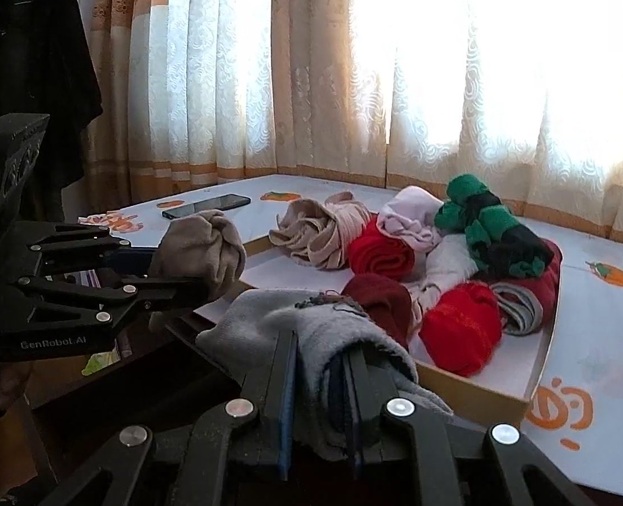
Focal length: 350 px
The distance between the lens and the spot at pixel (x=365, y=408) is 7.4 centimetres.
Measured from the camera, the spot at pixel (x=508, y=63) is 48.9 centimetres away.
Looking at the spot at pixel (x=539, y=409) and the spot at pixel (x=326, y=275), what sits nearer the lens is the spot at pixel (x=539, y=409).
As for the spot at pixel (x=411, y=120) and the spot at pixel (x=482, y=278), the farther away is the spot at pixel (x=411, y=120).
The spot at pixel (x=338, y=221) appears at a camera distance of 35.3 centimetres.
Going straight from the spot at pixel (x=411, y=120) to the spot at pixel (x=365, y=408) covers 67.8 centimetres.
